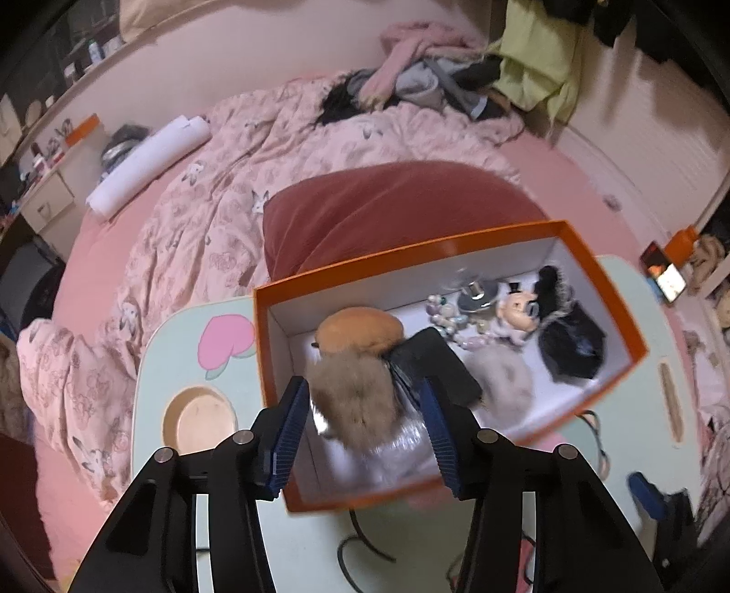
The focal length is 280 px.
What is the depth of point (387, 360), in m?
0.17
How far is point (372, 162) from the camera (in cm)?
45.0
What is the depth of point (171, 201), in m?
0.51
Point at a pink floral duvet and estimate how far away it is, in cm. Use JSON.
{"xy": [192, 237], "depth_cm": 46.4}
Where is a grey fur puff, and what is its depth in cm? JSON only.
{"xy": [504, 379], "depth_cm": 15.3}
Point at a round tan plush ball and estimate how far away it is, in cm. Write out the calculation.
Pixel: (361, 326)
Edges: (317, 330), (404, 331)
Span in pixels = sqrt((404 - 317)**2 + (331 - 330)**2) = 87 px
Physical span ~ 5.3 cm
Depth = focal length * physical span / span in pixels = 280 * 5.3 / 87 = 17.1 cm
